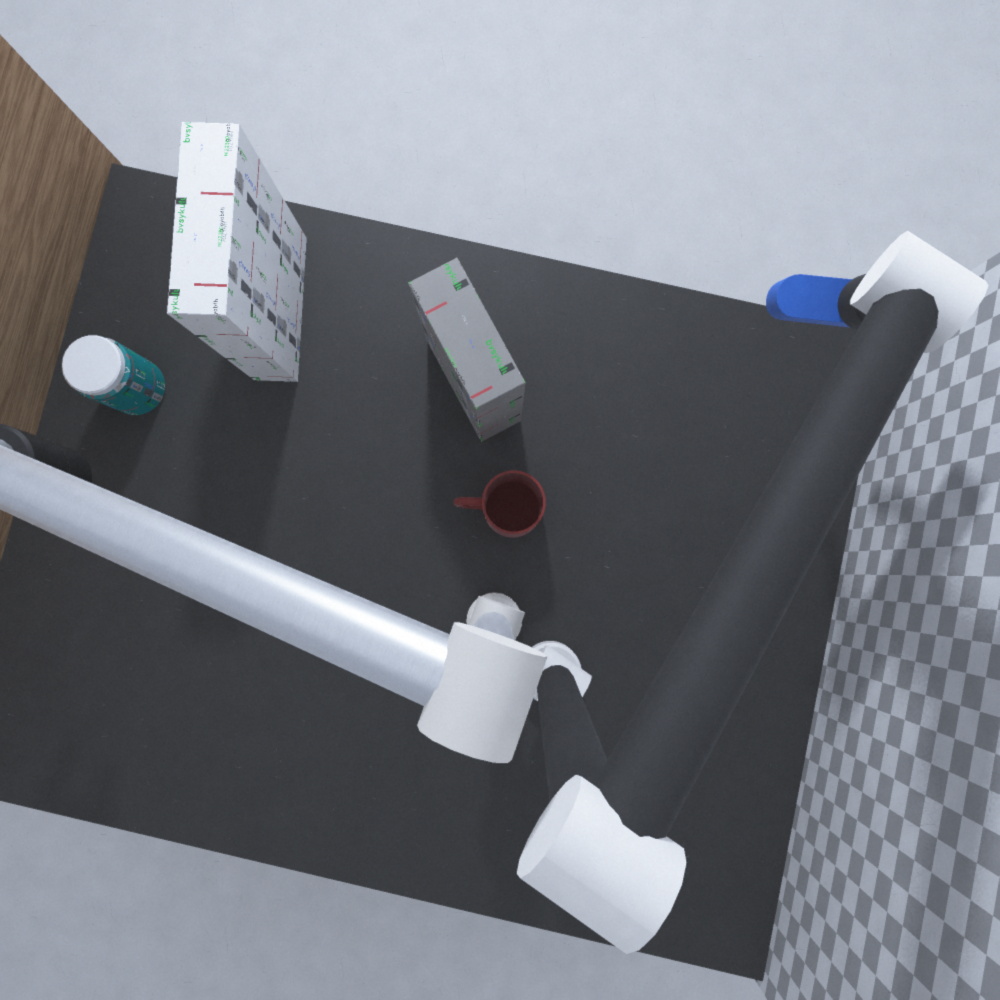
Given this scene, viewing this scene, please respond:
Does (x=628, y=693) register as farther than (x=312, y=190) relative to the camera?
No

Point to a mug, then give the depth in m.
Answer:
[509,503], 1.055 m

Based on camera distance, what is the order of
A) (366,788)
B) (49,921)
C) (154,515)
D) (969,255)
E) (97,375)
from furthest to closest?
(969,255) > (49,921) > (366,788) > (97,375) > (154,515)

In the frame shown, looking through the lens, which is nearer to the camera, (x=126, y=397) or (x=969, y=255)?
(x=126, y=397)

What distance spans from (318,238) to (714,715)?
35.16 inches

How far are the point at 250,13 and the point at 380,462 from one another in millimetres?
1299

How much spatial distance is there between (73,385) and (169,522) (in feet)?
1.821

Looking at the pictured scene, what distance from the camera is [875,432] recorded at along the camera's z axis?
50.0 centimetres

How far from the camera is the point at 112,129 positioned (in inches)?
68.57

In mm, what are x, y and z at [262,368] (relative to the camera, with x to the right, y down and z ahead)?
(-298, -165, 1006)

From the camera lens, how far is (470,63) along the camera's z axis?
5.750 feet

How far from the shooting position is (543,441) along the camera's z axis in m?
1.066

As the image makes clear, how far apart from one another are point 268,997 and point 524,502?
1.219m

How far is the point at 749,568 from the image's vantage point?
45.4cm

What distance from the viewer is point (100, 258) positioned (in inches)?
42.87

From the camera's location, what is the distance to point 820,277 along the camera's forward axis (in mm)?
689

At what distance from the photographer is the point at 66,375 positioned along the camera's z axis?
0.947m

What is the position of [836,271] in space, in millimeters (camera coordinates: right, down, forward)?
(719, -488, 1710)
